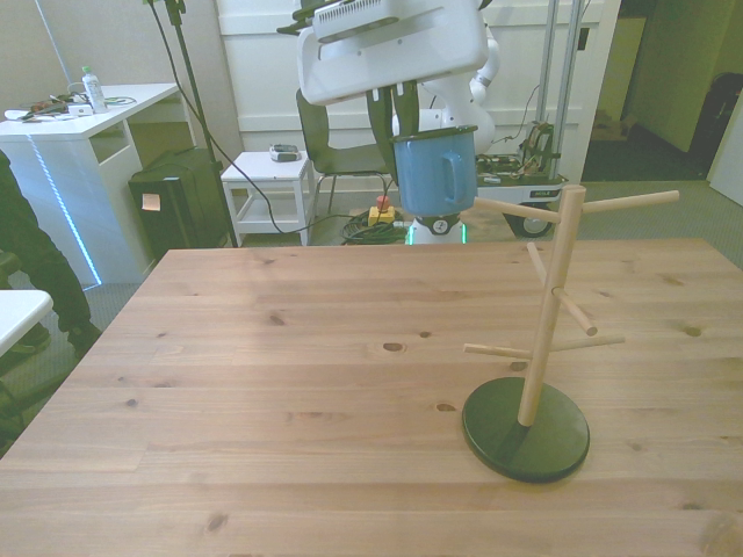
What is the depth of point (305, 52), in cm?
48.2
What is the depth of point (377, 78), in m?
0.457
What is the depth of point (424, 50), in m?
0.431
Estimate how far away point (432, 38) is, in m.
0.425
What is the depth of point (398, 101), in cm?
46.1
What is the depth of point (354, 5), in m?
0.439
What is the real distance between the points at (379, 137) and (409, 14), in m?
0.116
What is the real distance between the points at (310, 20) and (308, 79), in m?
0.056
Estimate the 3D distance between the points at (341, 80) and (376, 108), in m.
0.047
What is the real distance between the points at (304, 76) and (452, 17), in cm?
16.6
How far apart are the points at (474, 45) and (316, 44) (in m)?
0.169
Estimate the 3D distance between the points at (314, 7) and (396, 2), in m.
0.084
